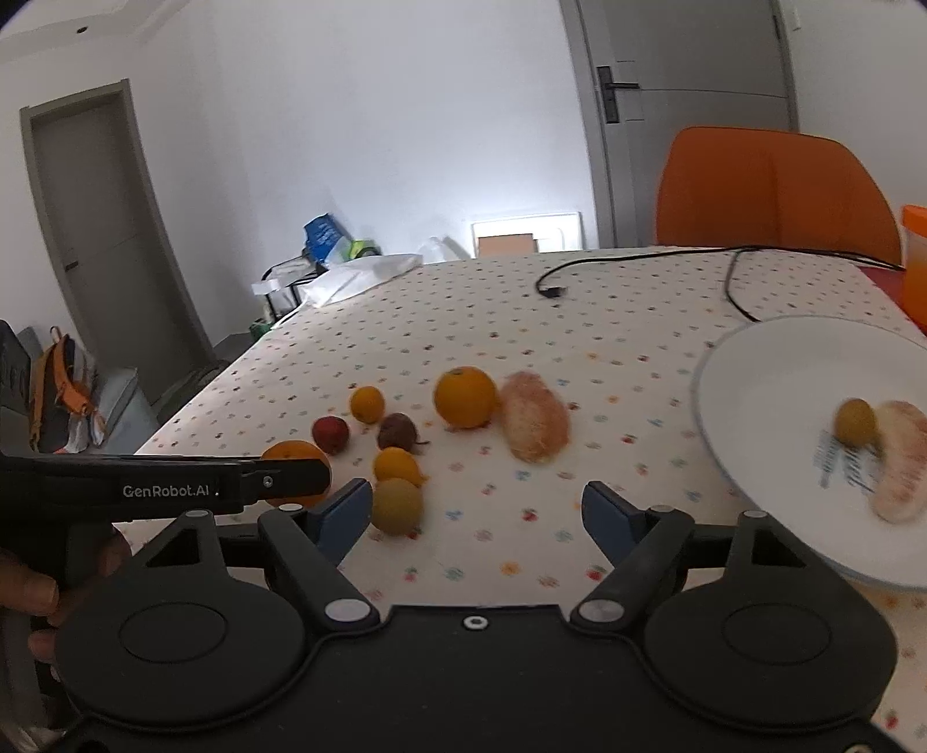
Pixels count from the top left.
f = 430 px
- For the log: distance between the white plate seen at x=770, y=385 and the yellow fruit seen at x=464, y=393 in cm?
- Roughly 18.3cm in a straight line.
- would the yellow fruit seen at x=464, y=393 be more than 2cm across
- Yep
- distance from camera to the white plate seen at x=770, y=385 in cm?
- The depth is 20.9cm.
